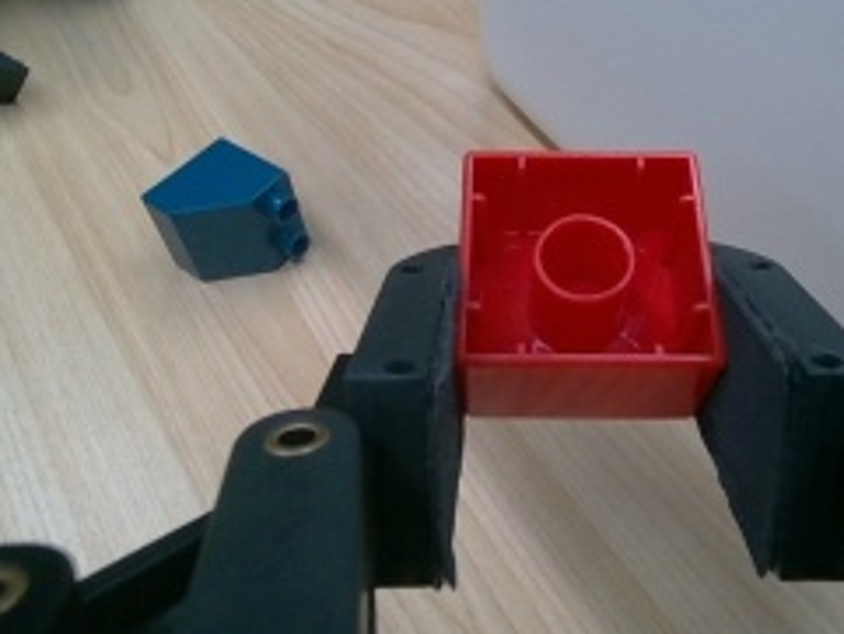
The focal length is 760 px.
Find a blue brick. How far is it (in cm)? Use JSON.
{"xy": [222, 208], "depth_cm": 21.5}
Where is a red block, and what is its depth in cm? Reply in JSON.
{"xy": [586, 320], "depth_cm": 9.5}
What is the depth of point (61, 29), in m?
0.325
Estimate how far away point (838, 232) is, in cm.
16.5
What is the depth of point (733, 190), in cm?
18.9
